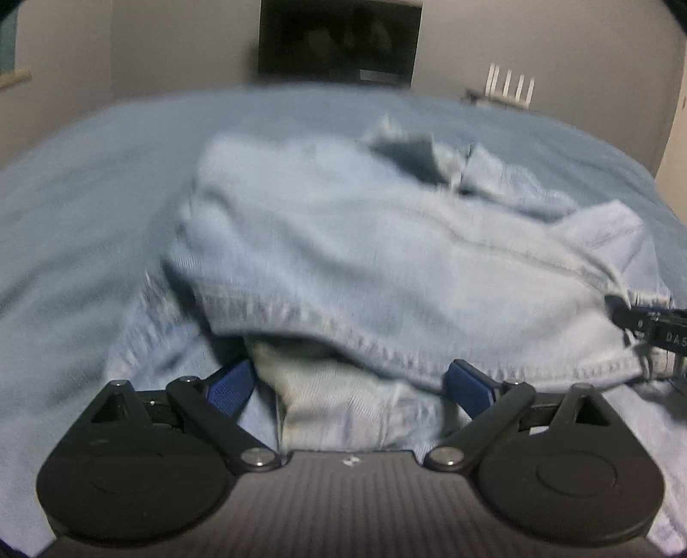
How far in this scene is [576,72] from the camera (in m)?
1.207

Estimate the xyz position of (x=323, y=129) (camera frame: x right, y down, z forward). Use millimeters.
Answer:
(-40, -230, 422)

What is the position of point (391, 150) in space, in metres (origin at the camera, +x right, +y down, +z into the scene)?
(0.044, -0.151, 0.324)

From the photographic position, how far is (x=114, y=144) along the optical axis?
360 millimetres

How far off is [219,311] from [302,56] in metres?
1.547

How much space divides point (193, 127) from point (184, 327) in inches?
16.09

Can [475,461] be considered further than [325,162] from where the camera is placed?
No

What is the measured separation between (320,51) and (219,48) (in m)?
0.586

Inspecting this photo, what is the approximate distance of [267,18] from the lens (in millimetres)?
1050

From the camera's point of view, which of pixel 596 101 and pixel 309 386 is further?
pixel 596 101

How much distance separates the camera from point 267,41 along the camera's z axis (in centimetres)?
113.2

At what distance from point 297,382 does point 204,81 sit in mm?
1864

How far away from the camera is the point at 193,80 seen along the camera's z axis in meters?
1.333

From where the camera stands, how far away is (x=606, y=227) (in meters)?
0.277

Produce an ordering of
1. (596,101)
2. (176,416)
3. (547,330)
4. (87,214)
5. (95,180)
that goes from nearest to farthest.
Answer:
(176,416) → (547,330) → (87,214) → (95,180) → (596,101)

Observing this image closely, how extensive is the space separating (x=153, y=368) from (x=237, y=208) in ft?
0.350

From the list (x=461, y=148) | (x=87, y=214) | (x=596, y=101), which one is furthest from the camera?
(x=596, y=101)

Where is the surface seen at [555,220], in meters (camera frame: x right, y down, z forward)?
(0.224, -0.075, 0.297)

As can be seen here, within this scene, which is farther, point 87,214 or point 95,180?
point 95,180

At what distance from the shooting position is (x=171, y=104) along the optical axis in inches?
21.24

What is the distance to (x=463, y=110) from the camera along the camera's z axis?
0.654 meters

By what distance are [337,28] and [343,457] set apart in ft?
5.317

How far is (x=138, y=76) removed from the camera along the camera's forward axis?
1256 mm
